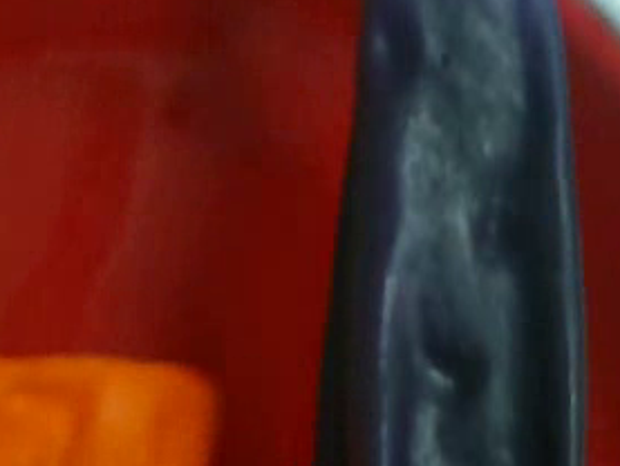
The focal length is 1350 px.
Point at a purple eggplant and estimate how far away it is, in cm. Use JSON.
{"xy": [453, 373], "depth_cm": 16.6}
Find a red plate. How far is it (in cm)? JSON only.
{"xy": [70, 25], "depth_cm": 27.1}
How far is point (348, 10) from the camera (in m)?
0.259
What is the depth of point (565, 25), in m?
0.238
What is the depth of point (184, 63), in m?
0.271
